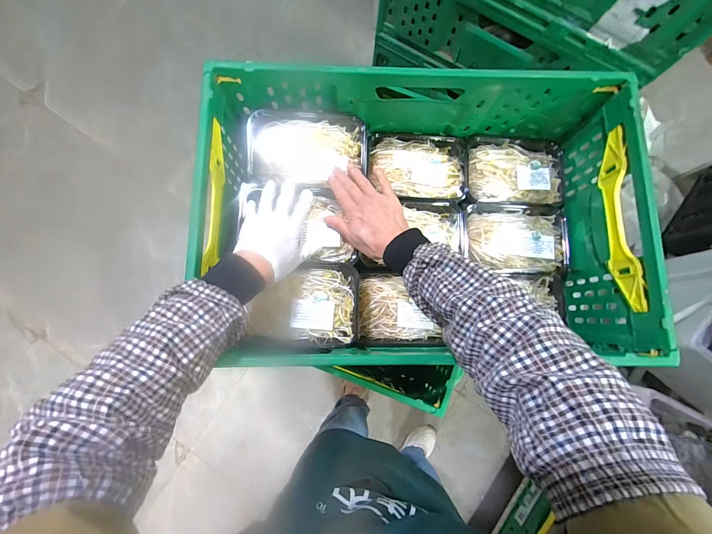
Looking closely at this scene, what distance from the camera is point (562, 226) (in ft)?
1.834

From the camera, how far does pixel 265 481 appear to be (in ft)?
4.466

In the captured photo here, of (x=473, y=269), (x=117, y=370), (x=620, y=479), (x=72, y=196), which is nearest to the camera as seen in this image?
(x=620, y=479)

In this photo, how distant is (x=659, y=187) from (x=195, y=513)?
265.1 centimetres

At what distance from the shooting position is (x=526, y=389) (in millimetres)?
253

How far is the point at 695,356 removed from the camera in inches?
41.04

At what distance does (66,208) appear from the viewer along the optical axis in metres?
1.510

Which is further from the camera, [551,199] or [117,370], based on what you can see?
[551,199]

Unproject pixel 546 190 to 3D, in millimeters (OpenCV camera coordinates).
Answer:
(346, -140, 578)

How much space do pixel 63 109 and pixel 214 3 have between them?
93.3cm

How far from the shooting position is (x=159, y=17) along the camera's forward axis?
157.5cm

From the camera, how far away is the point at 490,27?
0.892 metres

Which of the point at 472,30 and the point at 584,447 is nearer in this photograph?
the point at 584,447

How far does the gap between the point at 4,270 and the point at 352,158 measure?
185.6 centimetres

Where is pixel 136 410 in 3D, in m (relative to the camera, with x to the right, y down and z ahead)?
(-0.185, 0.121, 0.267)

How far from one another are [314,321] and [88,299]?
5.477 feet

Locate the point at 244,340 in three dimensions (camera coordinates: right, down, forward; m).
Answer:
(-0.161, 0.106, 0.458)

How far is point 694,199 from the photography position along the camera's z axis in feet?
4.420

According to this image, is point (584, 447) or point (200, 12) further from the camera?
point (200, 12)

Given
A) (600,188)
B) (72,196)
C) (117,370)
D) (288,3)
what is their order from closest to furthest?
(117,370)
(600,188)
(72,196)
(288,3)

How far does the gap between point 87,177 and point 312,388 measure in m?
1.467

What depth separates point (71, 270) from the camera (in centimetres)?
152.7

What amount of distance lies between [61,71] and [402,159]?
1966mm
